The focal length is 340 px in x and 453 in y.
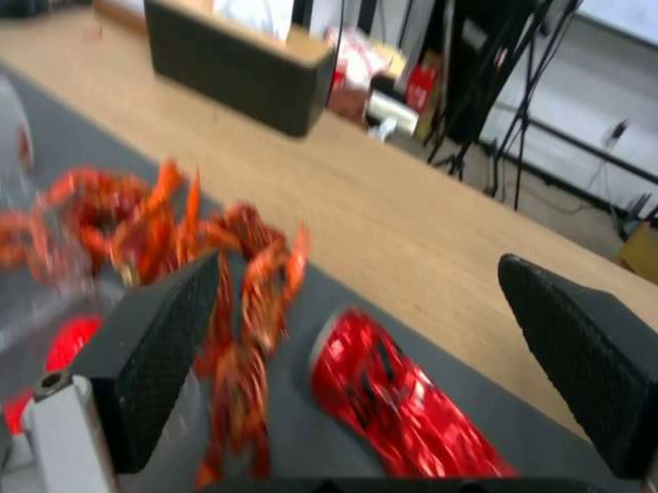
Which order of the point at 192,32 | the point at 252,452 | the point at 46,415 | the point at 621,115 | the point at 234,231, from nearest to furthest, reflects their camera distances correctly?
1. the point at 46,415
2. the point at 252,452
3. the point at 234,231
4. the point at 192,32
5. the point at 621,115

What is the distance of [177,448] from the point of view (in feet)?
0.68

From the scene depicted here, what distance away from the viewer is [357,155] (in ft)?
1.48

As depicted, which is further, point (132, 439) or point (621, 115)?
point (621, 115)

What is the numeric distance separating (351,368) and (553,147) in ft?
8.25

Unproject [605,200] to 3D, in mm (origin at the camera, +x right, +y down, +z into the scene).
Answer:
(1819, -226, 2188)

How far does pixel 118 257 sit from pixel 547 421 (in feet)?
1.16

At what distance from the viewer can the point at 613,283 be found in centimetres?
42.2

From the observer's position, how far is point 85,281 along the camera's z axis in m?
0.24

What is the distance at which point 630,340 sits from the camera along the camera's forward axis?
7.6 cm

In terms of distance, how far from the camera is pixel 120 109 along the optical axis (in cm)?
38.9

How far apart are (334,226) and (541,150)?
2.39 m

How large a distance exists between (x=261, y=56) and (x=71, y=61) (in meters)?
0.24

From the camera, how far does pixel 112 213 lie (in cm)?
26.8

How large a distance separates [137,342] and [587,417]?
0.11m

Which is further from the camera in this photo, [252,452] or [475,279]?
[475,279]

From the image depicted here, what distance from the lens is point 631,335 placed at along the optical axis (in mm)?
78

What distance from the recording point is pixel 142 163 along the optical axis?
0.34m

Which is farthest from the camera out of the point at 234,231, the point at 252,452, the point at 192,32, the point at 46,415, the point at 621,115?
the point at 621,115

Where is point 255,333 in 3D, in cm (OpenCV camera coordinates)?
(-5.3, 4.7, 24.3)

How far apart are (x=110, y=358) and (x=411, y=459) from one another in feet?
0.60

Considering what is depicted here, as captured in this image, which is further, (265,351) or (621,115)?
(621,115)

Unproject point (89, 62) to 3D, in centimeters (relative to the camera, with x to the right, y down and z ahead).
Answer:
(-30.8, -17.7, 42.8)
